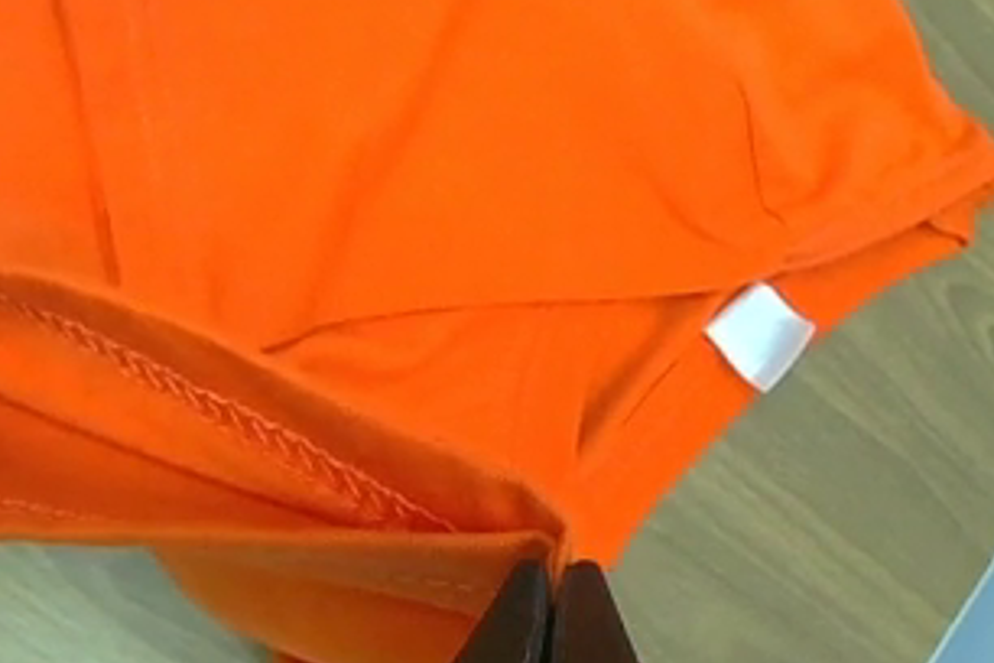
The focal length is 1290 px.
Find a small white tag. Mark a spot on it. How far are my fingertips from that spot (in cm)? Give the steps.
Where the fingertips would meet: at (559, 592), depth: about 14.9 cm
Small white tag: at (751, 333), depth: about 39.0 cm
Forward = object depth - fingertip depth = 39.0 - 14.9 = 24.1 cm
Right of the fingertips: about 5.0 cm
Down from the fingertips: about -4.7 cm
Distance = sqrt(forward^2 + right^2 + down^2) = sqrt(24.1^2 + 5.0^2 + (-4.7)^2) = 25.1 cm
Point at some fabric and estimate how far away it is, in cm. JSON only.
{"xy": [203, 99], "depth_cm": 31.3}
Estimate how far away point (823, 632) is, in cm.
43.0
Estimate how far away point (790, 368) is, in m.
0.409
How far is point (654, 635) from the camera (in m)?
0.401
